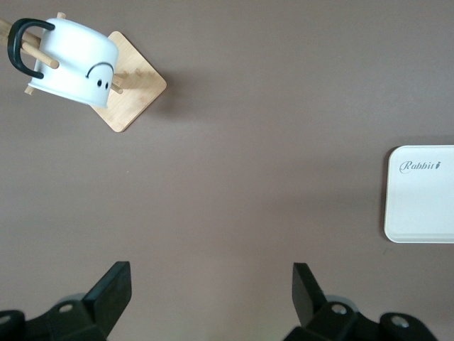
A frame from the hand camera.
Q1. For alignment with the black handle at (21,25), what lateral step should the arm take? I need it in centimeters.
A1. left: 21.0

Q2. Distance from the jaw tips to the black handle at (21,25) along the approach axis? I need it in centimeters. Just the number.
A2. 14.5

